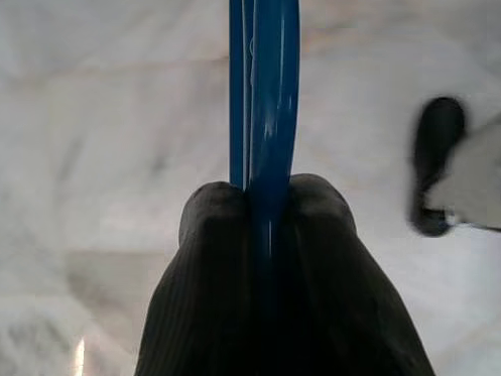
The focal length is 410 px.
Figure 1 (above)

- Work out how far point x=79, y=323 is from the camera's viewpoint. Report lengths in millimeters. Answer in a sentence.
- Point x=79, y=323 has a depth from the camera of 767mm.
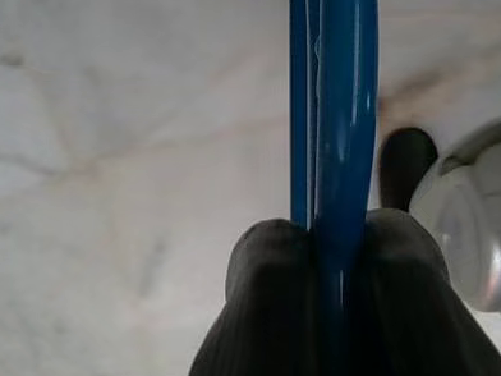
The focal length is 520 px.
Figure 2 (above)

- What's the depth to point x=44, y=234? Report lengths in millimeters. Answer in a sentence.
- Point x=44, y=234 has a depth from the camera of 715mm.
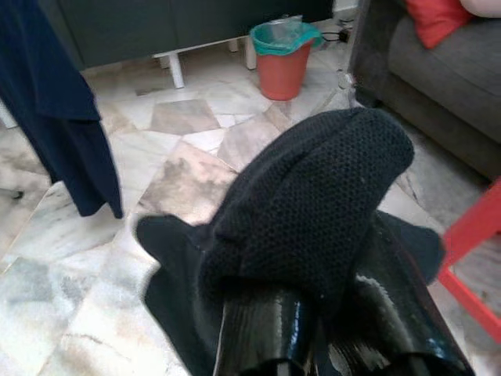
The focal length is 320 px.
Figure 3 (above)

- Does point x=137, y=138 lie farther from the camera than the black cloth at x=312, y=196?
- Yes.
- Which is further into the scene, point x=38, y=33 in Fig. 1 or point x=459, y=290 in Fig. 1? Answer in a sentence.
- Of the pair point x=38, y=33 in Fig. 1 and point x=459, y=290 in Fig. 1, the one farther out is point x=38, y=33 in Fig. 1.
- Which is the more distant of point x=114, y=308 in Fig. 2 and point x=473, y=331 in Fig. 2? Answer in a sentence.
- In terms of distance to the camera, between point x=114, y=308 in Fig. 2 and point x=473, y=331 in Fig. 2 the larger belongs to point x=114, y=308 in Fig. 2.
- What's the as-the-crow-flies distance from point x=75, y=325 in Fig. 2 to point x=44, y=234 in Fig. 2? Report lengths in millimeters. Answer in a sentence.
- The straight-line distance between point x=75, y=325 in Fig. 2 and point x=44, y=234 in Fig. 2 is 130mm.
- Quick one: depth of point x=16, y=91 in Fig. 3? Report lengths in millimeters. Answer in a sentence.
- Judging by eye, point x=16, y=91 in Fig. 3 is 535mm from the camera.
